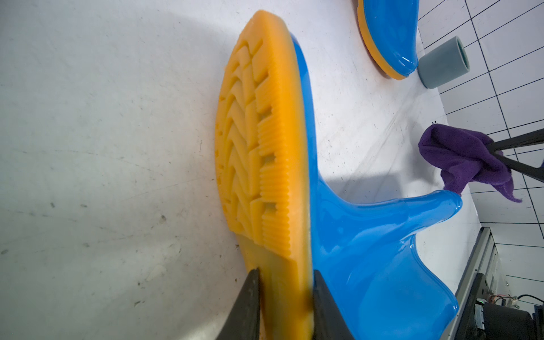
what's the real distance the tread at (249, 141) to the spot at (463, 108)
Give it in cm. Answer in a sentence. The estimated distance from the spot at (463, 108) to the tread at (249, 141) is 71.0 cm.
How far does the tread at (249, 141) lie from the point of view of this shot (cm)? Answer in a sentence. Looking through the camera, the tread at (249, 141) is about 7.4 cm away.
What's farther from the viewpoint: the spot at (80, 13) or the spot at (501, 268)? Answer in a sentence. Of the spot at (80, 13) and the spot at (501, 268), the more distant from the viewpoint is the spot at (501, 268).
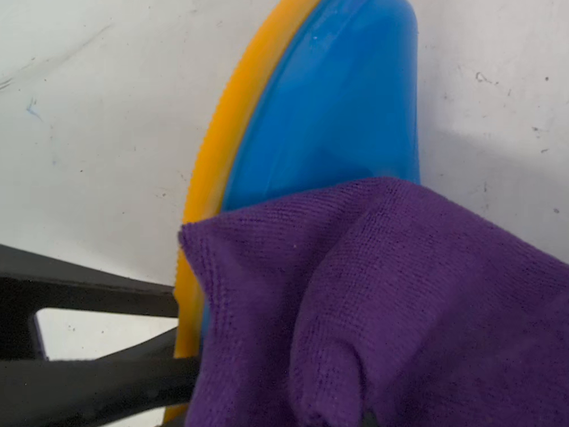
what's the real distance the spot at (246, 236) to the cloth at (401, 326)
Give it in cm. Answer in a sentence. The estimated distance from the cloth at (401, 326) to the spot at (246, 236) is 4.9 cm.
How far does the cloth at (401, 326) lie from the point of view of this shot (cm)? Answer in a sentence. Looking through the camera, the cloth at (401, 326) is about 9.6 cm away.
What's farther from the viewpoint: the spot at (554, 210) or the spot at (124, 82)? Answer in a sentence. Of the spot at (554, 210) and the spot at (124, 82), the more distant from the viewpoint is the spot at (124, 82).
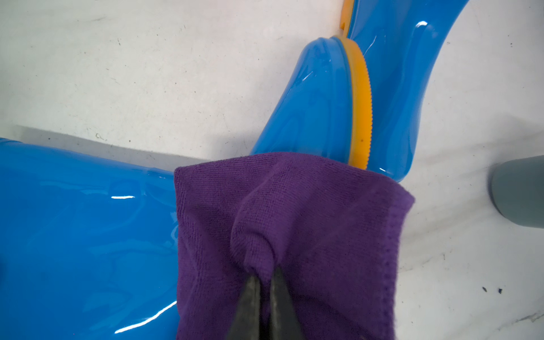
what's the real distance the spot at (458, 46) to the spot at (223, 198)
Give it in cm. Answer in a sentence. The estimated distance from the spot at (223, 198) to the spot at (458, 46) is 37.3 cm.
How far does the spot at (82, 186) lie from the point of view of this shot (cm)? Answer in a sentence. Looking through the camera, the spot at (82, 186) is about 14.5 cm away.
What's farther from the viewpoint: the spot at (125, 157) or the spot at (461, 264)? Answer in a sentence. Of the spot at (125, 157) and the spot at (461, 264), the more distant from the viewpoint is the spot at (461, 264).
